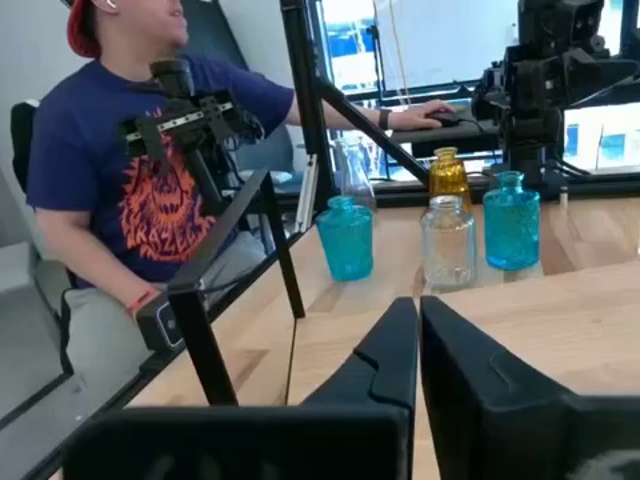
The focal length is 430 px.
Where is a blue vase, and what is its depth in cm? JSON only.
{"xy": [514, 207], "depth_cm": 48.7}
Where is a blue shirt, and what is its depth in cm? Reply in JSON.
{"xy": [87, 178], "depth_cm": 74.1}
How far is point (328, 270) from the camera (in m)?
0.570
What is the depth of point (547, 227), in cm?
61.1
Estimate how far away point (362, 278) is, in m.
0.539
